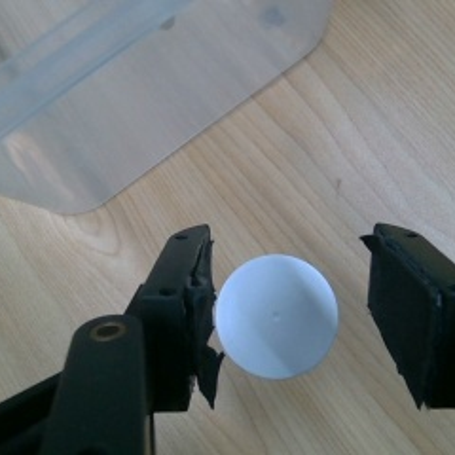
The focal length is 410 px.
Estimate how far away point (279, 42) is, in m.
0.18
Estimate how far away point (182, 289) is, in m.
0.07
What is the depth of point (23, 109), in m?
0.10
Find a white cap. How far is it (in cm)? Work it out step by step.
Pixel: (275, 304)
Endpoints: (276, 254), (276, 378)
Size in the image = 378 - 254 = 124 px
True size: about 3.9 cm
Depth = focal length * true size / size in the image = 410 * 3.9 / 124 = 12.9 cm
